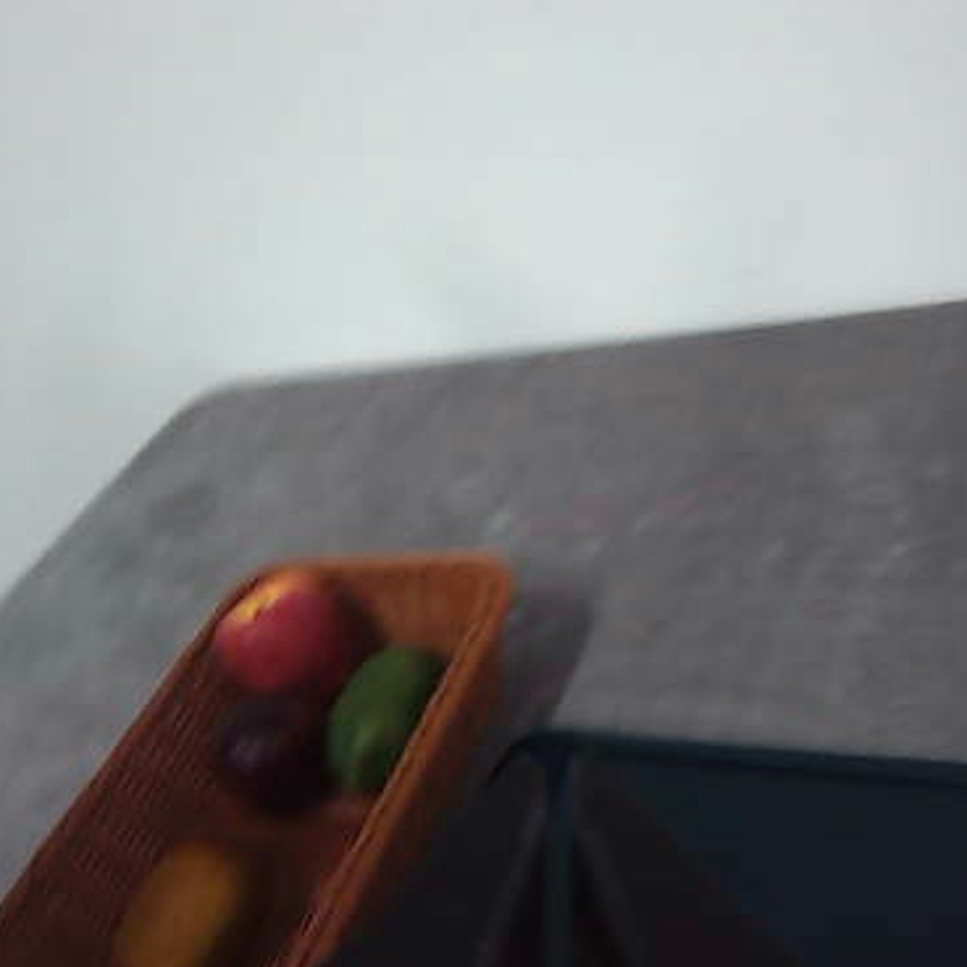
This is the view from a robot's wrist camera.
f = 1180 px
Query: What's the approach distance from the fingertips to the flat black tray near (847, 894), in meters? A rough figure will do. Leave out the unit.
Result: 0.28
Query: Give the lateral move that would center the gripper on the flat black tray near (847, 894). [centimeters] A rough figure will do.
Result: 12 right
